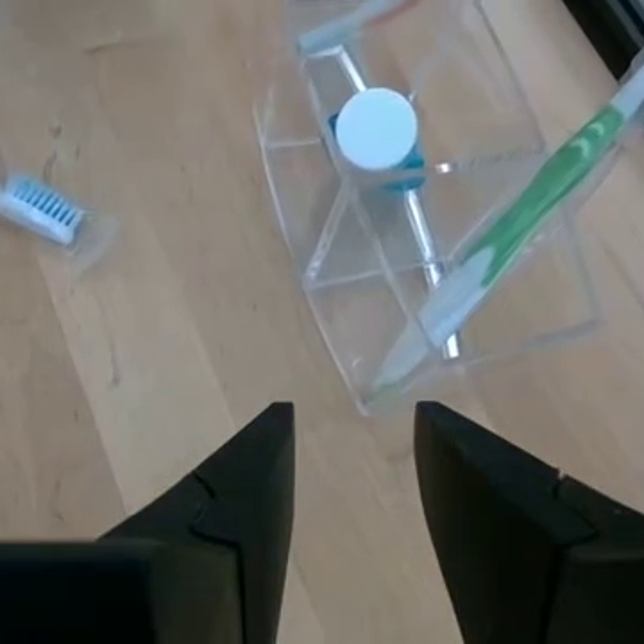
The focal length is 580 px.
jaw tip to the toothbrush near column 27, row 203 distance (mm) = 170
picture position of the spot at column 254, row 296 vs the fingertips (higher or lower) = higher
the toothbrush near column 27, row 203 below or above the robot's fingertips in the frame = above
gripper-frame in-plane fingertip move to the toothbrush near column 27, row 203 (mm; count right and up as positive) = -113, 22
